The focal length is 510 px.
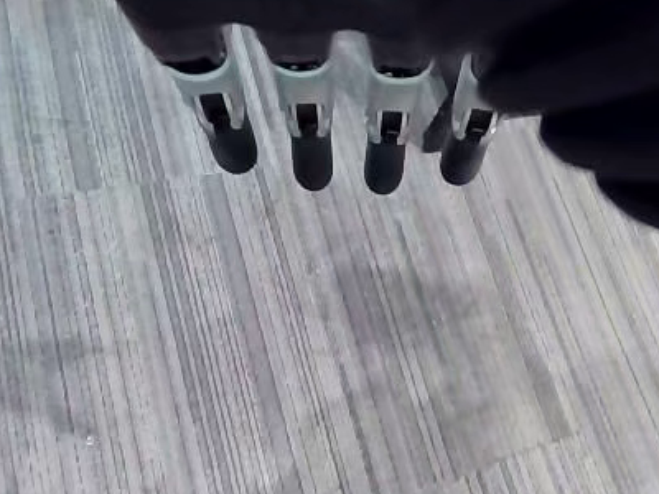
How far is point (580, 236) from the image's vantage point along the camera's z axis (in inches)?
29.43

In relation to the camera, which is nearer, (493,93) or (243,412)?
(493,93)

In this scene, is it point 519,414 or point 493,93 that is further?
point 519,414

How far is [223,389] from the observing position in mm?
572

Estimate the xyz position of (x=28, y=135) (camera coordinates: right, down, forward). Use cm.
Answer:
(-35.1, -12.8, 63.4)

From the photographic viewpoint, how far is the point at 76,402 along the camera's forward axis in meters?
0.54

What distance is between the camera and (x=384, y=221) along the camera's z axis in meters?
0.69

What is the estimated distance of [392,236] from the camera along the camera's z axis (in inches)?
26.96

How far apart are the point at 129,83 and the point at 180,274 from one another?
0.852 ft

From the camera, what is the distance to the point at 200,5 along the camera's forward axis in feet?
0.28

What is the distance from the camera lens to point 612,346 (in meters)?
0.69

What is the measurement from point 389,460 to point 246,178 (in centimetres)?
39.0

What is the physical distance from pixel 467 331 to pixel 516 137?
1.055ft

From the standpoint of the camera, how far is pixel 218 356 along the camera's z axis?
1.918ft

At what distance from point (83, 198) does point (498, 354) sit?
54.4 cm

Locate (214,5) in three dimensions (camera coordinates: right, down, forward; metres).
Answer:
(-0.017, -0.037, 0.084)

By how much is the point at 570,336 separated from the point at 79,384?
610 millimetres

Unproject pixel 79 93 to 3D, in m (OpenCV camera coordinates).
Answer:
(-0.304, -0.186, 0.665)

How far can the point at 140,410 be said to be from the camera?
54.9 cm

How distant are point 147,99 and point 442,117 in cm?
58.1

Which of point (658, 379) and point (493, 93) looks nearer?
point (493, 93)
